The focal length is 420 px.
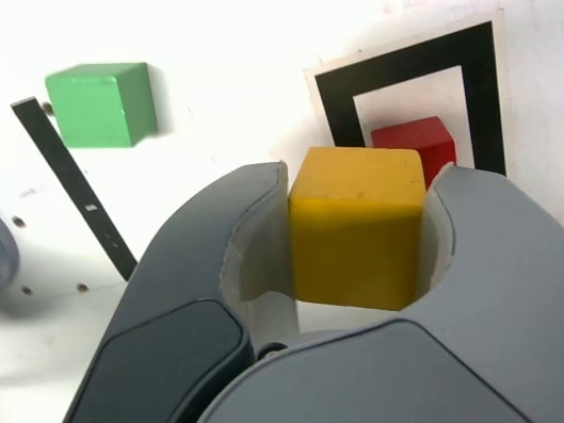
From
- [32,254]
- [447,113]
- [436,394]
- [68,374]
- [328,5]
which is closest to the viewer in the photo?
[436,394]

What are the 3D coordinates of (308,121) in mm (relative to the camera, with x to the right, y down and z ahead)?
(16, -54, 252)

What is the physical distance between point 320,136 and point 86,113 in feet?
0.434

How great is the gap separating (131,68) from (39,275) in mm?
204

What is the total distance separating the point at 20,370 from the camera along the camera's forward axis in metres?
0.404

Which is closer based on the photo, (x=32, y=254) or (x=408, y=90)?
(x=408, y=90)

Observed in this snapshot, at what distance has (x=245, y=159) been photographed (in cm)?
26.9

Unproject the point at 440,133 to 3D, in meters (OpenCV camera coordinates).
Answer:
(0.085, -0.042, 0.220)

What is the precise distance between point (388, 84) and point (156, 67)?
0.447ft

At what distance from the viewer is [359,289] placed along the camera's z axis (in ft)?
0.409

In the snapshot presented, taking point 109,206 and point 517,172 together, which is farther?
point 109,206

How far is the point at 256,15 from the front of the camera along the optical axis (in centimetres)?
22.5

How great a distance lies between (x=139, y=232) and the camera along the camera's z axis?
1.006ft

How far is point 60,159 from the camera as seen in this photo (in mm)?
282

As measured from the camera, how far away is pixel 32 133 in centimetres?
27.4

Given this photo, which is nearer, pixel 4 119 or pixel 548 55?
pixel 548 55

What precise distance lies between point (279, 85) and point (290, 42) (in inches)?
0.99

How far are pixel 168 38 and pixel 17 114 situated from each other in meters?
0.117

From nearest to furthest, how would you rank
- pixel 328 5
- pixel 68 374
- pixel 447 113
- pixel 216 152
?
1. pixel 328 5
2. pixel 447 113
3. pixel 216 152
4. pixel 68 374

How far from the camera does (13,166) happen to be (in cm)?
28.8

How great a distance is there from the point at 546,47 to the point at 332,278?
191 millimetres

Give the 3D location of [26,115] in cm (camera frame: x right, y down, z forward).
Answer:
(-16.5, -6.2, 26.8)

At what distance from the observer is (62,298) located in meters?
0.349
